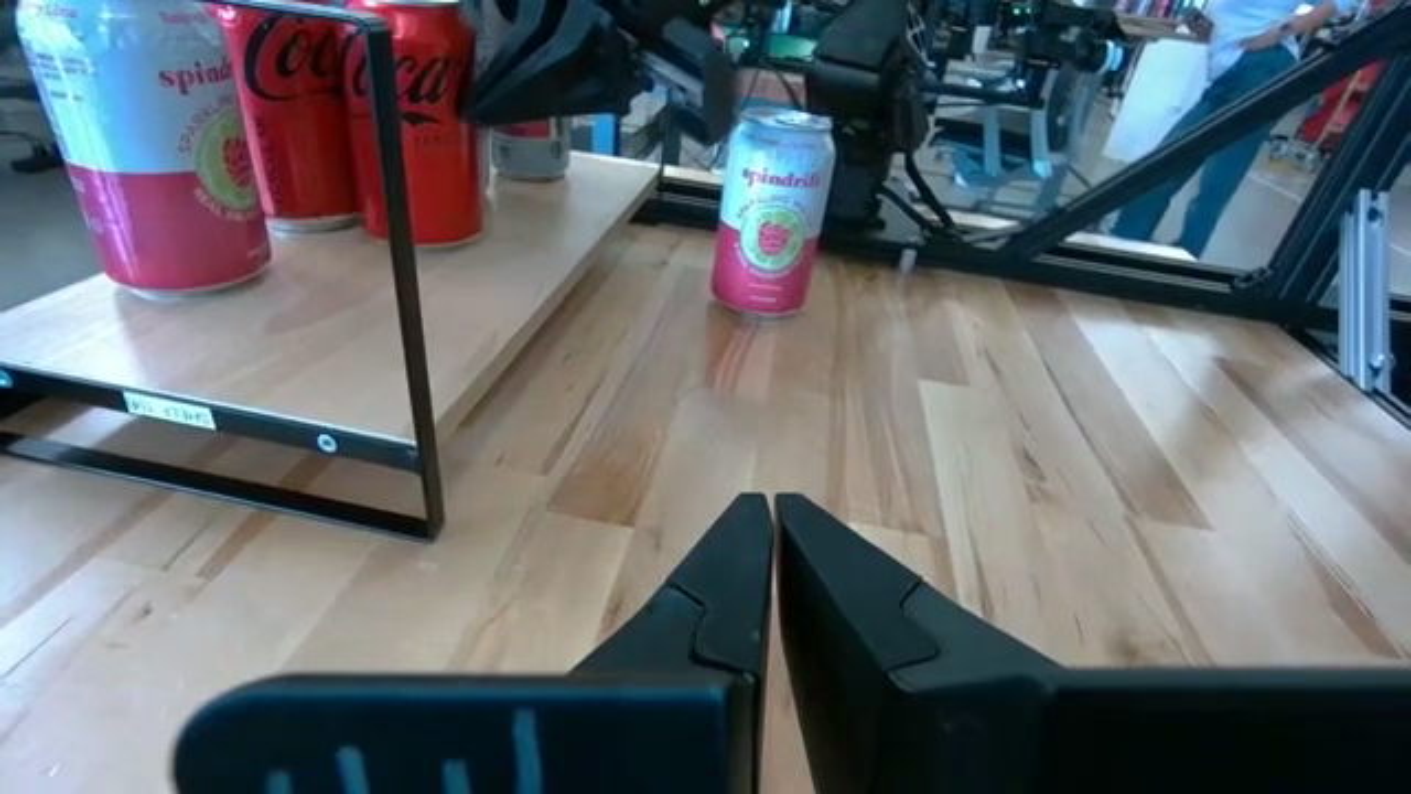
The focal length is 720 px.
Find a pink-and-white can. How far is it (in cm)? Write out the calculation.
Location: (772, 210)
Endpoints: (758, 313), (787, 110)
Apparent size = √((787 - 758)² + (313 - 110)²) = 205 px
Physical size ≈ 12.4 cm
Depth = focal length × physical size / apparent size = 720 × 12.4 / 205 = 43.6 cm
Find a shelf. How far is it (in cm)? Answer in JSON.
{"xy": [334, 331], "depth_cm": 30.7}
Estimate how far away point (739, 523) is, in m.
0.092
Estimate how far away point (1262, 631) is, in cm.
28.3
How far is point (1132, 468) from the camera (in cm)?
37.5
